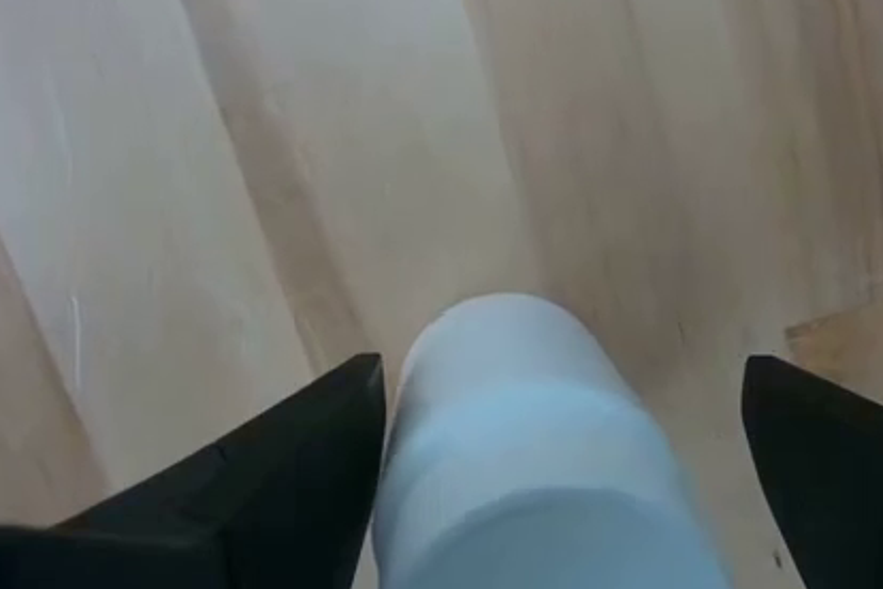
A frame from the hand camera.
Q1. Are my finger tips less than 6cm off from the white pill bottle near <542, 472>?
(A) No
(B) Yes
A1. (B)

